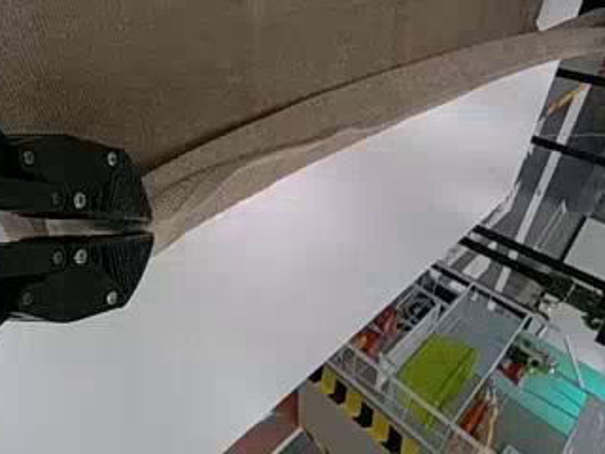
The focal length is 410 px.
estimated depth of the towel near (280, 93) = 336 mm
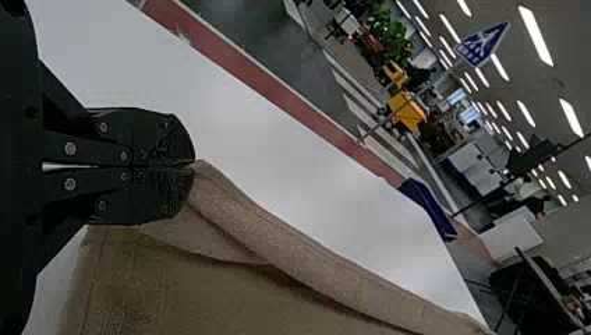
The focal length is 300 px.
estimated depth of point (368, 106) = 6247 mm
